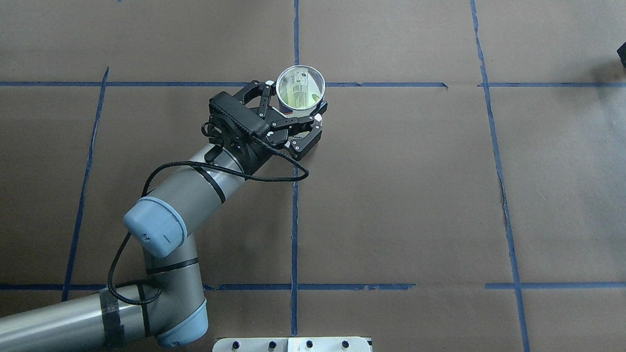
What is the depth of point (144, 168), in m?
0.828
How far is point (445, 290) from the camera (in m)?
0.756
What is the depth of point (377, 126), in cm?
86.3
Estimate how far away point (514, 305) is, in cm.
74.7
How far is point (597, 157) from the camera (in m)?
0.848
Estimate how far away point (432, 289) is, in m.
0.759
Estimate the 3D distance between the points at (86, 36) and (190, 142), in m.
0.348
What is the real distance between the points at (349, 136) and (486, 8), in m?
0.449
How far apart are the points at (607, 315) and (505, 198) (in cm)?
25.1
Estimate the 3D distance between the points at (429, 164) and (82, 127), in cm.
69.5
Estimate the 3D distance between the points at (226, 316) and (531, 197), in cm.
60.6
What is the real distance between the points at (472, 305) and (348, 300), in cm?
21.6
